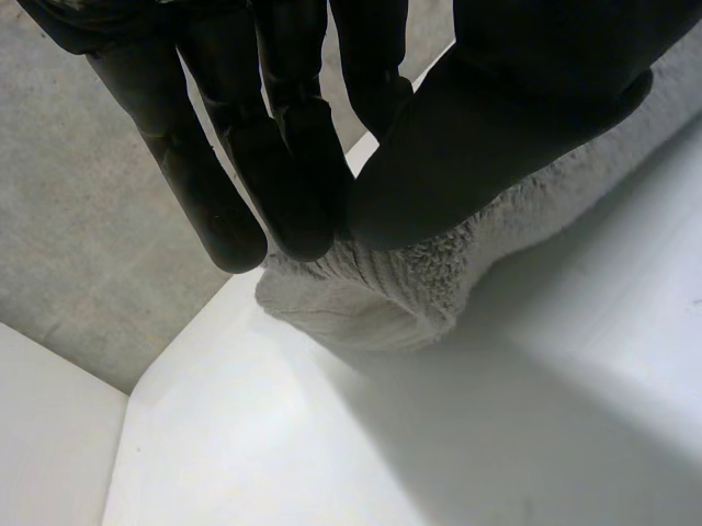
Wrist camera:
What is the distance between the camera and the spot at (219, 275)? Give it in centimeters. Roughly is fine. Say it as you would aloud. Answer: Sixty-seven centimetres
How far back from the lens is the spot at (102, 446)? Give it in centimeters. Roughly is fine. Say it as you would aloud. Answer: Fifty-one centimetres
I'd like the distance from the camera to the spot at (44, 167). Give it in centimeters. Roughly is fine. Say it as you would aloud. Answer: Fifty-five centimetres
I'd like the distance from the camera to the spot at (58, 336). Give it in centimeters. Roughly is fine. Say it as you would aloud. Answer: Sixty-one centimetres
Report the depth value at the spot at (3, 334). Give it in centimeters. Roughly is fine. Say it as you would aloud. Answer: Fifty-five centimetres
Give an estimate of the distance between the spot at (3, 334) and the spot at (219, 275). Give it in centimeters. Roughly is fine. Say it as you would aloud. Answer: Twenty-eight centimetres
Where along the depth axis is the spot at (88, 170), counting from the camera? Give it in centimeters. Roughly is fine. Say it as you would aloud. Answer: Fifty-seven centimetres
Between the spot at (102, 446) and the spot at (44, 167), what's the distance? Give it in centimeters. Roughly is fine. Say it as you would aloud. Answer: Thirty-six centimetres
